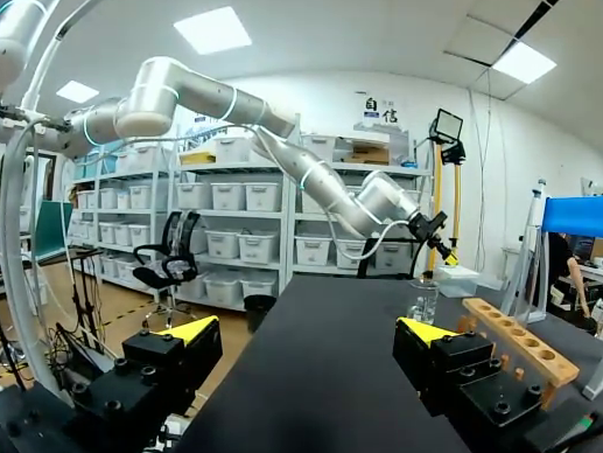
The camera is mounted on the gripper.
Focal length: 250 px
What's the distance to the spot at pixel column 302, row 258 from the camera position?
1.974 m
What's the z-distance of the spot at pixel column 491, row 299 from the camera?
0.502 m
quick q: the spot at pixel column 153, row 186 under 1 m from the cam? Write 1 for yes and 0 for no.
0
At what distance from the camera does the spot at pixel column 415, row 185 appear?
2.208 m
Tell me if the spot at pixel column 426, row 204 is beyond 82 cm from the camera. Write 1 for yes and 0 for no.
1
